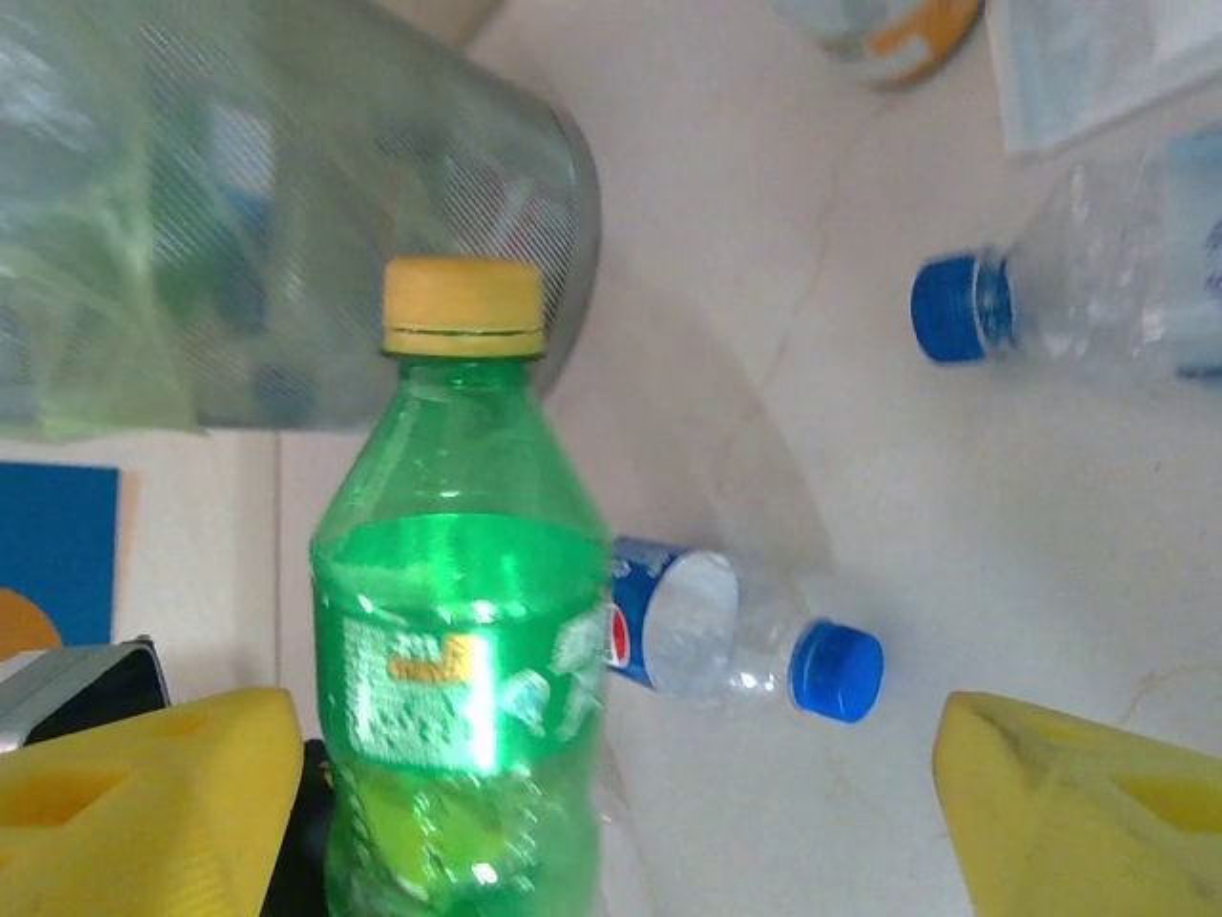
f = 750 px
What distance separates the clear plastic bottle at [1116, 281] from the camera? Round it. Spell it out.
seventeen centimetres

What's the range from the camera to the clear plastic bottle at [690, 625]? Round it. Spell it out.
twenty-six centimetres

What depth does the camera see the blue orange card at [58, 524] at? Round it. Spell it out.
sixty-seven centimetres

